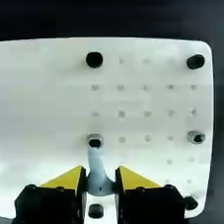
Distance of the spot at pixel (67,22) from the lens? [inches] 6.2
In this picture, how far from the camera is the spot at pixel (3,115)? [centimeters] 15.3
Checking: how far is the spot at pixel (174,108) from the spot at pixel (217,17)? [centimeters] 10.1
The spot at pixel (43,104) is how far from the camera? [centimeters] 15.5
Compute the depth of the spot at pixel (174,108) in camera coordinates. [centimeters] 16.2
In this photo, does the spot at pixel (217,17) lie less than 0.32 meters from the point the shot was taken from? Yes.
